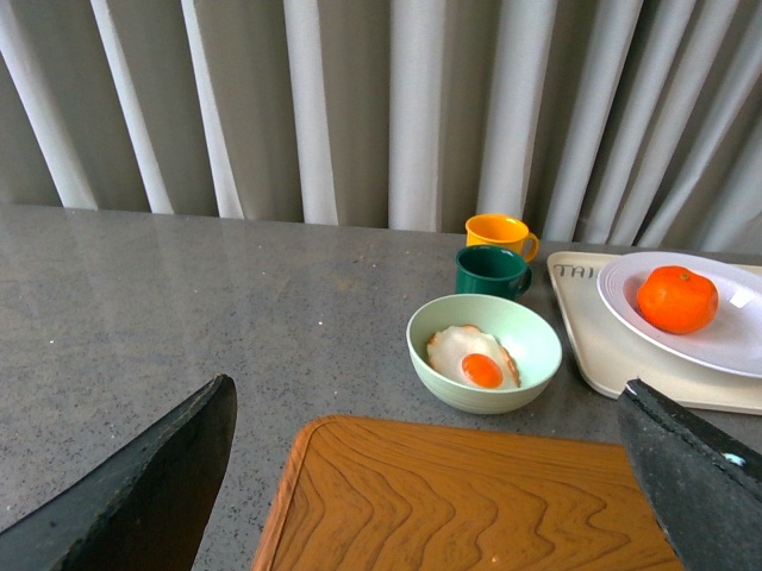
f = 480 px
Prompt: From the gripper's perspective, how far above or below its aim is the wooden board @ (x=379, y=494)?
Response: down by 21.4 cm

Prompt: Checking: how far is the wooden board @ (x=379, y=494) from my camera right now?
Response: 32.6 cm

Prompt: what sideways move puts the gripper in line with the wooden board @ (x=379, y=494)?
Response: left by 1.0 cm

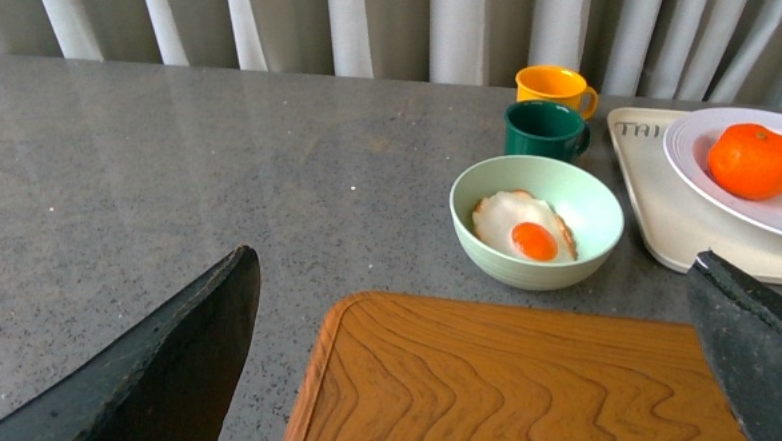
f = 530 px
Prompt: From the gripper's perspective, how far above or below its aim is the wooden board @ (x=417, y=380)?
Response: down by 21.3 cm

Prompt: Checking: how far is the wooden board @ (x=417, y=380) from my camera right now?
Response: 32.5 cm

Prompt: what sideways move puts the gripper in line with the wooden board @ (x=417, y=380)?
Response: left by 1.1 cm

